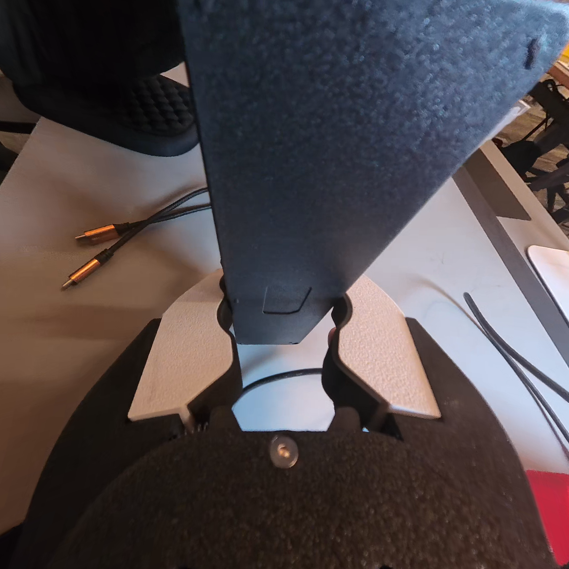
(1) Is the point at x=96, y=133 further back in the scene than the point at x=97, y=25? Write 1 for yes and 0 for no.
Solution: 1
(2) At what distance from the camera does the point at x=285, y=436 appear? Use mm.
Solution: Approx. 52 mm.
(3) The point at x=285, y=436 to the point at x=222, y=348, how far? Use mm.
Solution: Approx. 35 mm.
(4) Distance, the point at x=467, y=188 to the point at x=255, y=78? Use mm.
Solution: Approx. 500 mm.
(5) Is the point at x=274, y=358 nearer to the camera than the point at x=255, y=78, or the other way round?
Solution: The point at x=255, y=78.
